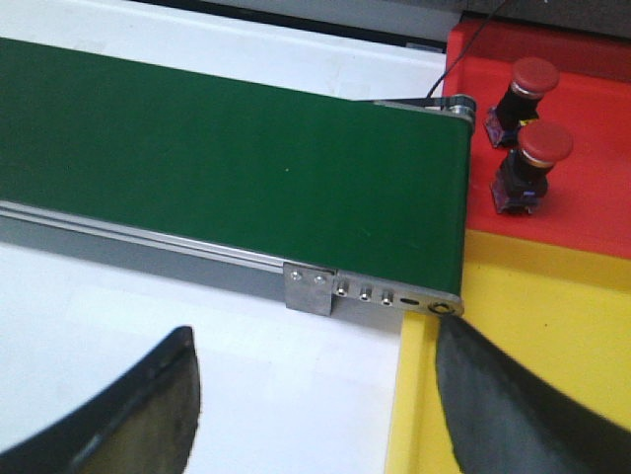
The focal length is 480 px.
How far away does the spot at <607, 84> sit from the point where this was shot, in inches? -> About 19.4 in
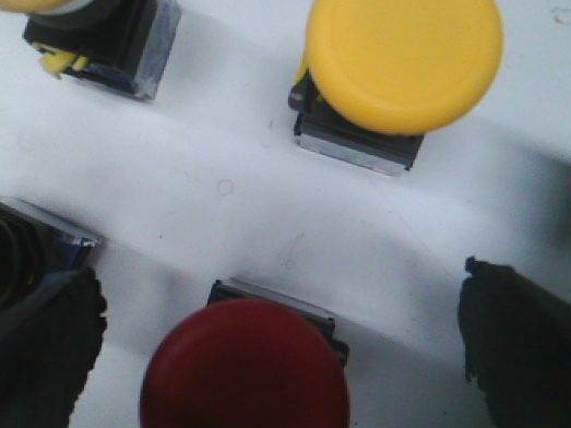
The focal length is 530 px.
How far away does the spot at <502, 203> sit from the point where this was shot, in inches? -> About 6.9 in
